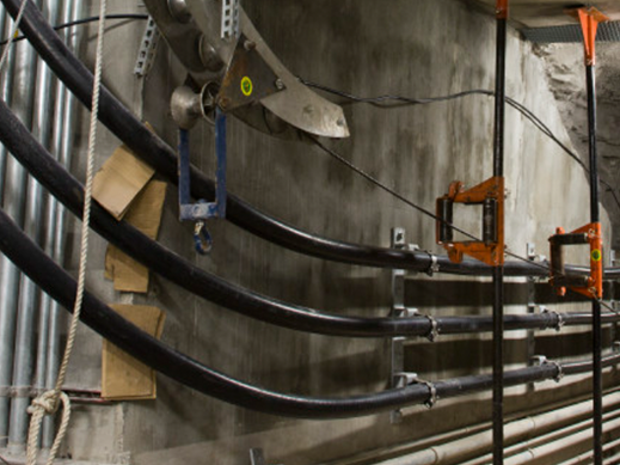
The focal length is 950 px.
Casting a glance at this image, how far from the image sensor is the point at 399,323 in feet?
11.8

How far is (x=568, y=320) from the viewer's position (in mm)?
5041

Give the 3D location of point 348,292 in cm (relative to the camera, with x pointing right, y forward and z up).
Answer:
(15, 372, -23)

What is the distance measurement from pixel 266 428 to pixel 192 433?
35 cm

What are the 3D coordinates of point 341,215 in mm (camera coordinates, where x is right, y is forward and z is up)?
(125, 3727, 66)

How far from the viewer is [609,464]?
593 cm

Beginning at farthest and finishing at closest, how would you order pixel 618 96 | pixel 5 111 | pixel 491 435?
1. pixel 618 96
2. pixel 491 435
3. pixel 5 111

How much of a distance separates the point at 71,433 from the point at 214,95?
1.06 m

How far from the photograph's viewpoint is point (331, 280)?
11.9 feet

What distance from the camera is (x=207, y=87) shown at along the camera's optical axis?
2.54m

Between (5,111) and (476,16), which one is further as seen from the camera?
(476,16)

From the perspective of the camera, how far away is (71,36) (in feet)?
9.27

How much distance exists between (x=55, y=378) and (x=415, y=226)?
189 centimetres

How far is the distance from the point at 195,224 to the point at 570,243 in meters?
2.18

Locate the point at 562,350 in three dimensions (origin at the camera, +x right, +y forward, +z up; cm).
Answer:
(143, 529, -67)

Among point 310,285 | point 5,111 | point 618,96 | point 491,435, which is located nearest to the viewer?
point 5,111

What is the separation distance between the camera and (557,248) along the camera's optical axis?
4.56 metres

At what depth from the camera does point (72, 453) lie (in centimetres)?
279

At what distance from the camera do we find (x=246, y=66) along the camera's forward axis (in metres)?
2.46

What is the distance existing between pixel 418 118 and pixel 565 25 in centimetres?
137

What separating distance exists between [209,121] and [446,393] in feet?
5.59

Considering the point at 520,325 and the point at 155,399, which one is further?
the point at 520,325

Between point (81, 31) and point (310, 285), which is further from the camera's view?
point (310, 285)
